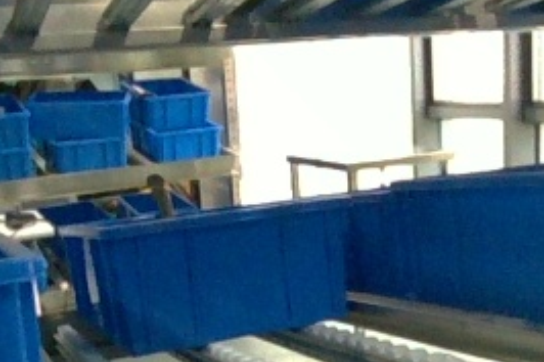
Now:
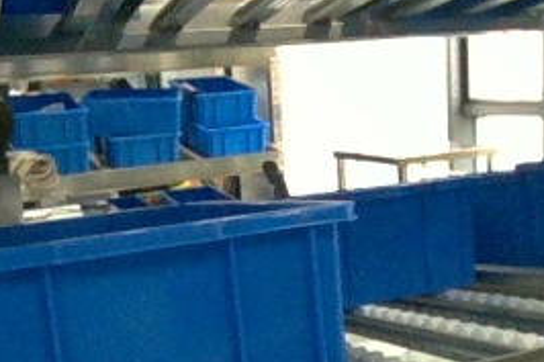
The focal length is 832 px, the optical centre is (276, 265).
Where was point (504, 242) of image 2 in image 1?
[384, 267]
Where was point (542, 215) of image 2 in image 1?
[418, 240]
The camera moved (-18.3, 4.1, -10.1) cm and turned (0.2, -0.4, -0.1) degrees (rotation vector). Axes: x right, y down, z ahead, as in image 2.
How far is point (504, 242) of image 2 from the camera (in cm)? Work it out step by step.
In image 1: (384, 267)
Lens distortion: small
Corrected for the turn = (384, 267) rotated by (-0.2, 0.4, 0.1) degrees = (390, 270)
Disparity in x = 390 - 504 = -114 px
Pixels from centre = 390 - 276 = 114 px
Depth = (focal length * move right - pixels from centre * move ahead) / disparity = (832 * (-18.3) - 114 * (-10.1)) / (-114) = (-15225.6 - (-1151.4)) / (-114) = -14074.2 / (-114) = 123.5 cm
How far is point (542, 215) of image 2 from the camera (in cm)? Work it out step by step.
In image 1: (418, 240)
Lens distortion: small
Corrected for the turn = (418, 240) rotated by (-0.2, 0.4, 0.1) degrees = (424, 243)
Disparity in x = 424 - 542 = -118 px
Pixels from centre = 424 - 276 = 148 px
Depth = (focal length * move right - pixels from centre * move ahead) / disparity = (832 * (-18.3) - 148 * (-10.1)) / (-118) = (-15225.6 - (-1494.8)) / (-118) = -13730.8 / (-118) = 116.4 cm
